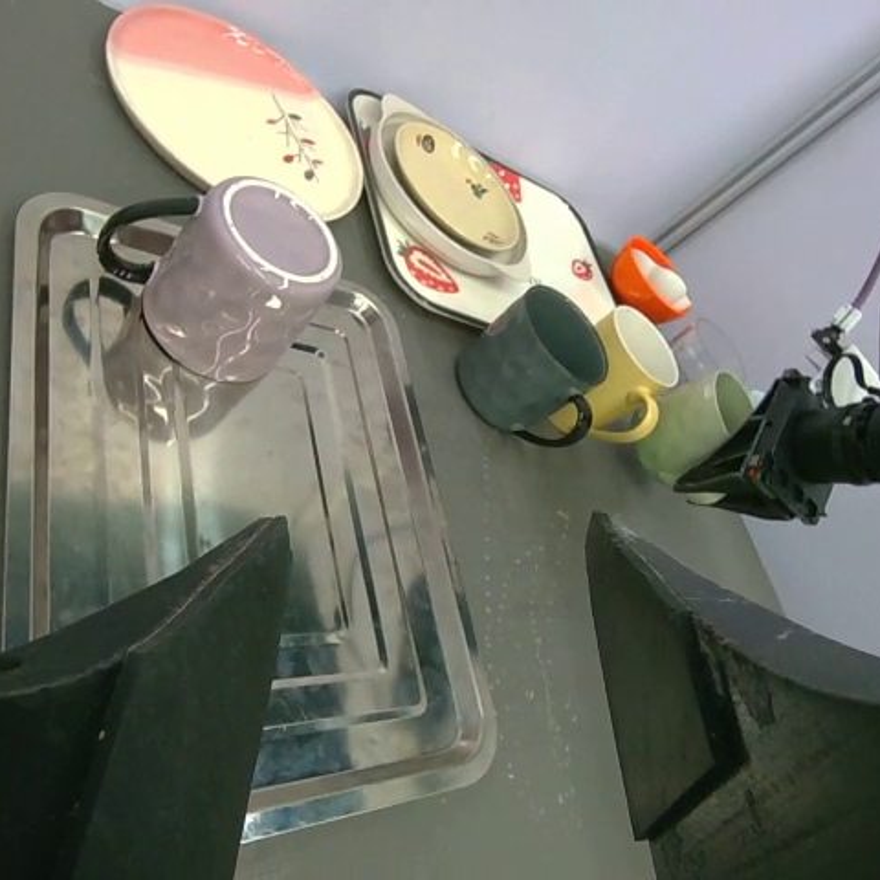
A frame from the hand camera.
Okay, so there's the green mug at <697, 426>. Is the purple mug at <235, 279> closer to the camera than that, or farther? closer
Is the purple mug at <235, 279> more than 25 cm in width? no
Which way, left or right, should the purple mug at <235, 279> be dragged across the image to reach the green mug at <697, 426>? right
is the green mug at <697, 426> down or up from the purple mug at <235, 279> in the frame down
